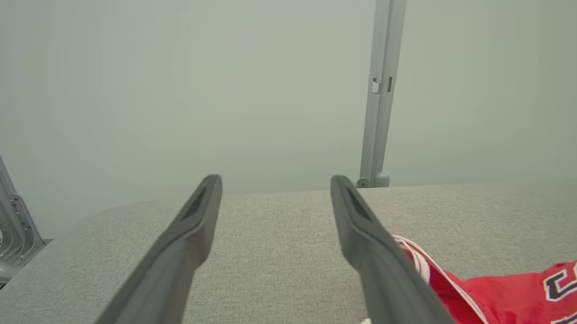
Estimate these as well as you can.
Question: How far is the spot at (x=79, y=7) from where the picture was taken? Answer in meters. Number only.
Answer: 0.560

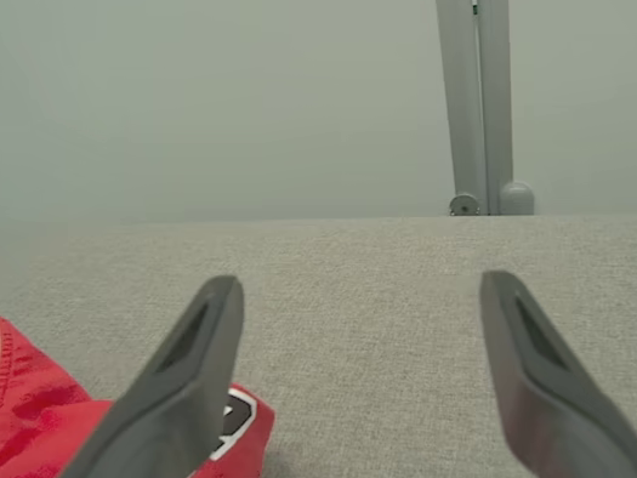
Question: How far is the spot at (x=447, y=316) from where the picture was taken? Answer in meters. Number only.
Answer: 0.318

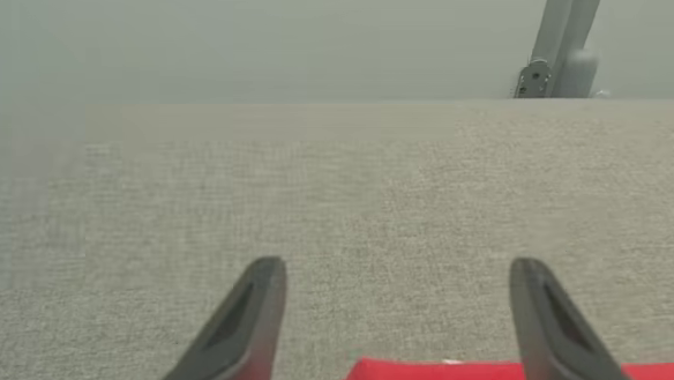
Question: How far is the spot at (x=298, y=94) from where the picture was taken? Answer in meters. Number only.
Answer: 0.639

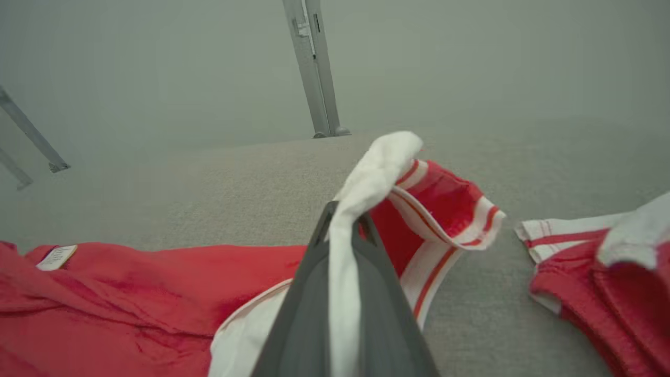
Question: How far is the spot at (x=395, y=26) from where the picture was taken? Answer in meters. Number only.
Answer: 0.540

